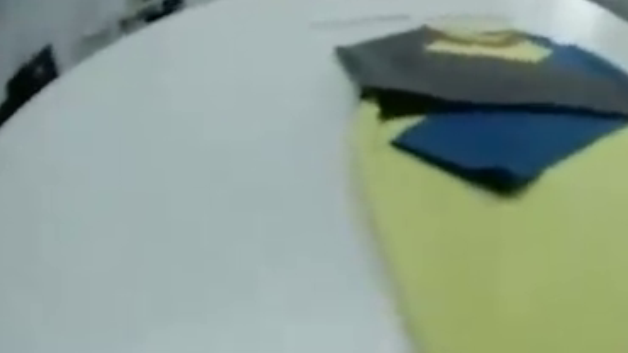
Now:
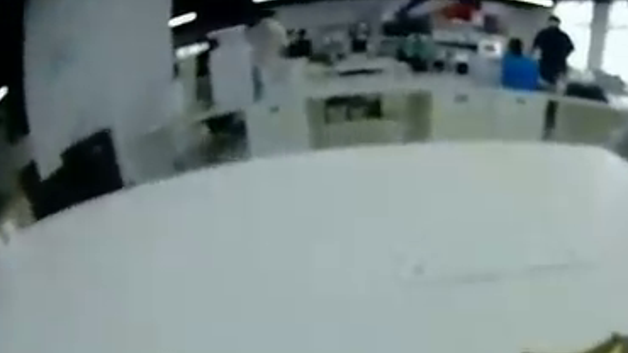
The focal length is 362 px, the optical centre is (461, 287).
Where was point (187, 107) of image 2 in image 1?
[126, 4]
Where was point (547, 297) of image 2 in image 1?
[456, 25]
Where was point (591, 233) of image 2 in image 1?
[510, 7]
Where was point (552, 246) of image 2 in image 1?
[468, 7]
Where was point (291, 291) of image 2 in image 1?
[223, 46]
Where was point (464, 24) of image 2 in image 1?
out of view
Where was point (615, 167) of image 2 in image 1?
out of view
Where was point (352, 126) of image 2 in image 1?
hidden
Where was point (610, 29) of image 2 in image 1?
out of view
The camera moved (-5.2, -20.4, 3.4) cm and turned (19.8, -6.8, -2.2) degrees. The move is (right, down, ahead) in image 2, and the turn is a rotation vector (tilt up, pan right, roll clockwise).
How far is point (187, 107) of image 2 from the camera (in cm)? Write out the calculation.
Same point in image 1: (126, 4)
Lens distortion: too large to triangulate
Estimated depth ≈ 153.9 cm
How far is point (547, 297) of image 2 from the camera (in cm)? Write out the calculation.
Same point in image 1: (456, 25)
Lens distortion: too large to triangulate
Estimated depth ≈ 43.8 cm
